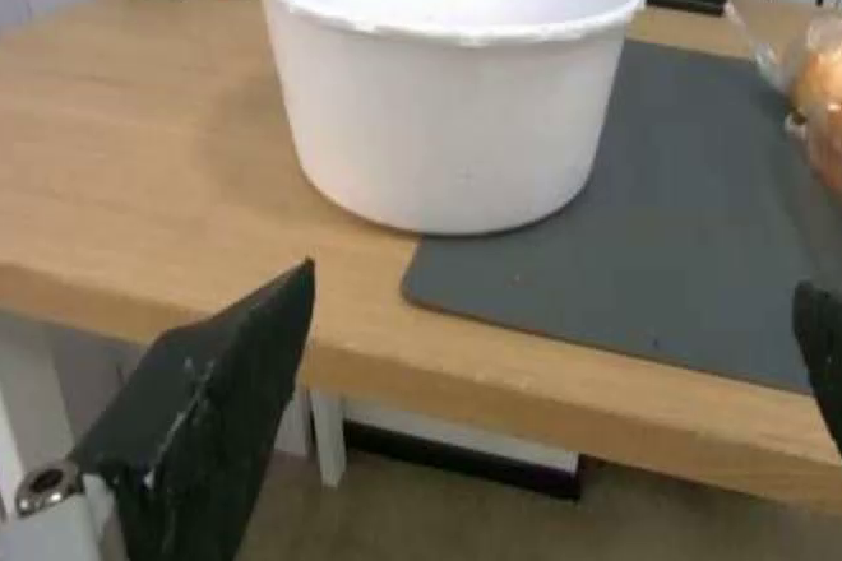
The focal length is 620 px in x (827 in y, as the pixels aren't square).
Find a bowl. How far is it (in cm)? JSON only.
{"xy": [453, 94], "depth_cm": 30.2}
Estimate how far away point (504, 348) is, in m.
0.295
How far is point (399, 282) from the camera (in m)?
0.325
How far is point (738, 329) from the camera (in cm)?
30.9
